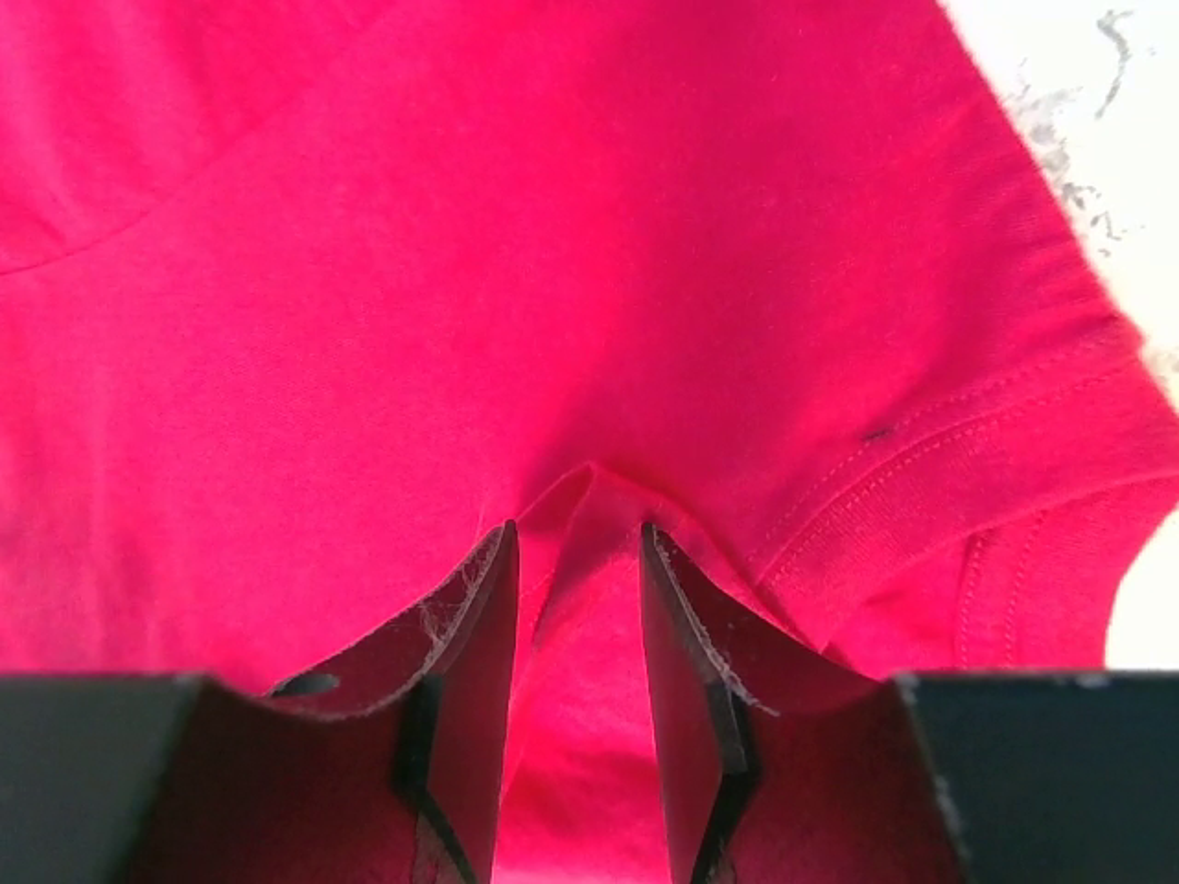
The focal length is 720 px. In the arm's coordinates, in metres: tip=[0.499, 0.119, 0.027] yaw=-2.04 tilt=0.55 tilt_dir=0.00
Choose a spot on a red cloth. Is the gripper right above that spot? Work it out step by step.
Red cloth: at (374, 280)
Going straight down, the gripper lands at: (586, 527)
Error right in the picture ≈ -0.046 m
Error up in the picture ≈ 0.051 m
Picture right, in the arm's axes = (cos(yaw), sin(yaw)) = (cos(-2.04), sin(-2.04)) = (-0.452, -0.892)
Picture up, in the arm's axes = (-sin(yaw), cos(yaw)) = (0.892, -0.452)
Move = error right * picture right + error up * picture up = -0.046 * (-0.452, -0.892) + 0.051 * (0.892, -0.452) = (0.066, 0.018) m
Goal = tip + move = (0.499, 0.119) + (0.066, 0.018) = (0.565, 0.137) m
Distance to move = sqrt(0.066^2 + 0.018^2) = 0.068 m
Lined up (within 0.02 m)? 0.068 >= 0.02, so no
